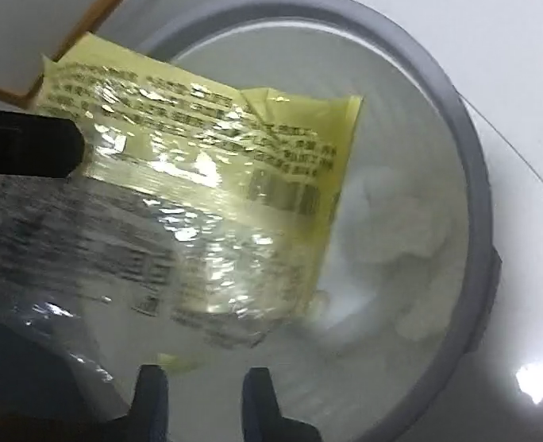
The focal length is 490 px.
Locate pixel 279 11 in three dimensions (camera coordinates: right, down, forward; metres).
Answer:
(0.005, -0.084, 0.185)

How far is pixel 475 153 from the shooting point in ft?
0.483

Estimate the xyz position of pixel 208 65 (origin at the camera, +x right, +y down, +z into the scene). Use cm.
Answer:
(-2.6, -6.7, 20.2)

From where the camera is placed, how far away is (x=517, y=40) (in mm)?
347

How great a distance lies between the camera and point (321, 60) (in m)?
0.182

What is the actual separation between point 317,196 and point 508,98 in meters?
0.273

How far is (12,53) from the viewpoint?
1.190 feet

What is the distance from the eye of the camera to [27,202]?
6.07 inches

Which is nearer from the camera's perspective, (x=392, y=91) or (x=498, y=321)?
(x=392, y=91)

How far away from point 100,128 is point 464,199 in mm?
121

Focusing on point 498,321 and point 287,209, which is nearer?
point 287,209

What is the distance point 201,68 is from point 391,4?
27.3 cm

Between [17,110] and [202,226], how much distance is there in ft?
1.146

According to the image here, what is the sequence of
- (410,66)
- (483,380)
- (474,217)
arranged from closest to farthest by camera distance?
1. (474,217)
2. (410,66)
3. (483,380)

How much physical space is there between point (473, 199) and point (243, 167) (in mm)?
74

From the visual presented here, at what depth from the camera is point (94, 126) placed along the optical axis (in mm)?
154

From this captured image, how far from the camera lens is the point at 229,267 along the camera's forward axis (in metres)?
0.152

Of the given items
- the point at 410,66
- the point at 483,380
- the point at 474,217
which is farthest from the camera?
the point at 483,380

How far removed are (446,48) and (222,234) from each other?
1.023 feet

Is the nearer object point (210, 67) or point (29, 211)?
point (29, 211)

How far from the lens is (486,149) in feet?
1.152

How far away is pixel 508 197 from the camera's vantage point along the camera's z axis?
0.339m

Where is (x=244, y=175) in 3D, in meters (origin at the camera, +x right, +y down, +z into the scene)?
(-0.009, -0.014, 0.155)
